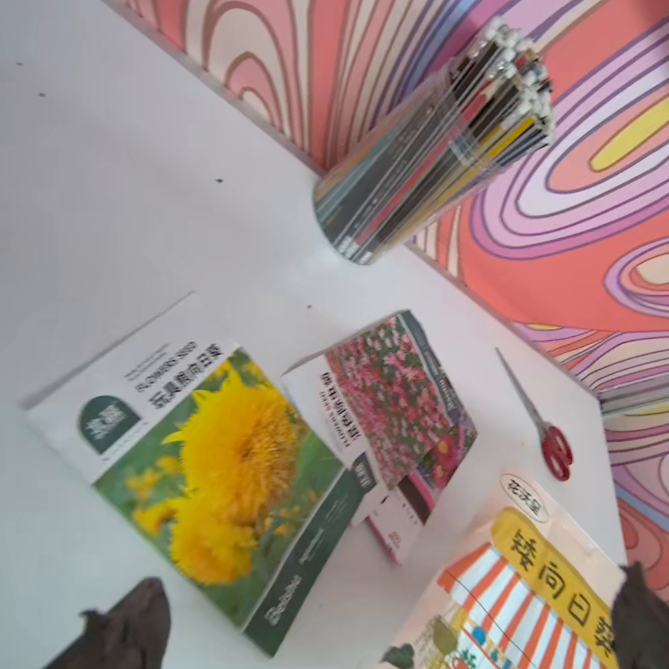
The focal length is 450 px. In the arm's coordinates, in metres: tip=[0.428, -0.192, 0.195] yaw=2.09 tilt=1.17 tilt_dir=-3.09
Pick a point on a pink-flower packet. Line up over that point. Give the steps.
Pink-flower packet: at (398, 406)
Spot straight below the gripper: (92, 608)
Offset right in the picture: about 0.196 m
Offset up in the picture: about 0.145 m
Picture right, in the arm's axes = (cos(yaw), sin(yaw)) = (cos(2.09), sin(2.09)) = (-0.496, 0.868)
Picture up, in the arm's axes = (-sin(yaw), cos(yaw)) = (-0.868, -0.496)
Move = offset right * picture right + offset up * picture up = 0.196 * (-0.496, 0.868) + 0.145 * (-0.868, -0.496) = (-0.223, 0.098) m
New position = tip + move = (0.428, -0.192) + (-0.223, 0.098) = (0.205, -0.094) m
Length of the move = sqrt((-0.223)^2 + 0.098^2) = 0.244 m
Already lined up (within 0.02 m)? 0.244 >= 0.02, so no
